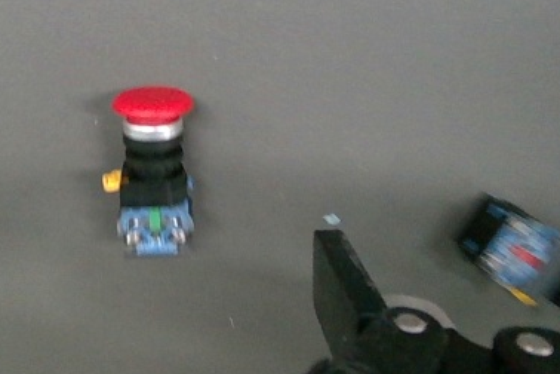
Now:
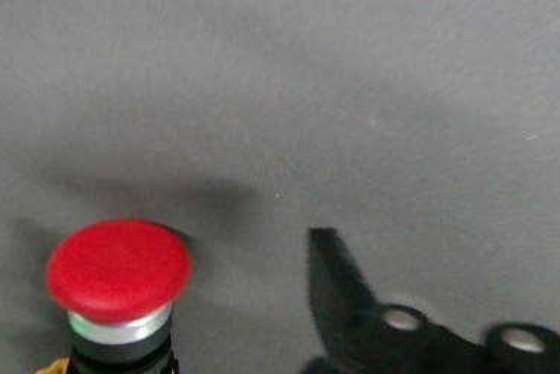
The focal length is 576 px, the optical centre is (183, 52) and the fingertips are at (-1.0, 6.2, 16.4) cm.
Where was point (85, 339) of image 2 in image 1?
[135, 141]
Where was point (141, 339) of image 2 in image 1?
[168, 139]
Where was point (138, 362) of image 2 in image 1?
[167, 154]
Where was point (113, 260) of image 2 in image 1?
[147, 97]
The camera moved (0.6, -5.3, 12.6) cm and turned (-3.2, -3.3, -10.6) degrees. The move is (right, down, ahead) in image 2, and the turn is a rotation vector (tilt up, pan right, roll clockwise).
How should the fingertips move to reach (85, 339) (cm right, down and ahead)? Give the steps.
Match in image 1: (135, 141)
Lens distortion: small
Corrected for the turn = (135, 141) rotated by (3.2, 3.3, 10.6) degrees = (156, 101)
Disparity in y = 101 − 339 = -238 px
Pixels from centre = 101 − 52 = 49 px
Depth = (focal length × move down − pixels from centre × move ahead) / disparity = (576 × (-5.3) − 49 × 12.6) / (-238) = (-3052.8 − 617.4) / (-238) = -3670.2 / (-238) = 15.4 cm
Right of the camera = (x − centre x) × depth / focal length = (85 − 183) × 15.4 / 576 = -2.6 cm
Down from the camera = (y − centre y) × depth / focal length = (339 − 52) × 15.4 / 576 = 7.7 cm
Offset = (right, down, depth) − fingertips = (-2.6, 7.7, 15.4) − (-1.0, 6.2, 16.4) = (-1.6, 1.5, -1.0) cm
Between the fingers? maybe
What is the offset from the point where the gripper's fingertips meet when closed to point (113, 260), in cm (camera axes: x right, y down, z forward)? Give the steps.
Match in image 1: (147, 97)
Lens distortion: small
Corrected for the turn = (147, 97) rotated by (3.2, 3.3, 10.6) degrees = (175, 61)
Disparity in y = 61 − 260 = -199 px
Pixels from centre = 61 − 52 = 9 px
Depth = (focal length × move down − pixels from centre × move ahead) / disparity = (576 × (-5.3) − 9 × 12.6) / (-199) = (-3052.8 − 113.4) / (-199) = -3166.2 / (-199) = 15.9 cm
Right of the camera = (x − centre x) × depth / focal length = (113 − 183) × 15.9 / 576 = -1.9 cm
Down from the camera = (y − centre y) × depth / focal length = (260 − 52) × 15.9 / 576 = 5.7 cm
Offset = (right, down, depth) − fingertips = (-1.9, 5.7, 15.9) − (-1.0, 6.2, 16.4) = (-0.9, -0.5, -0.5) cm
Between the fingers? yes
